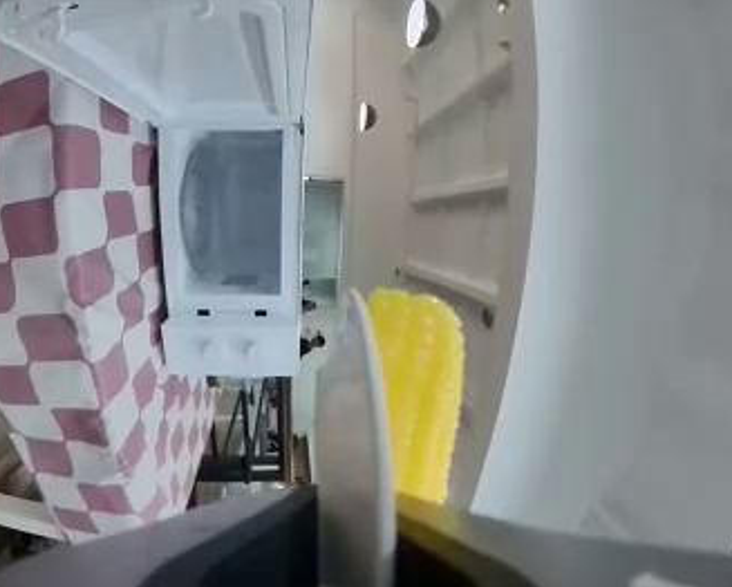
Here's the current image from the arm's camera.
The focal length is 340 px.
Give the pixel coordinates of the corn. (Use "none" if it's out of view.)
(x=417, y=390)

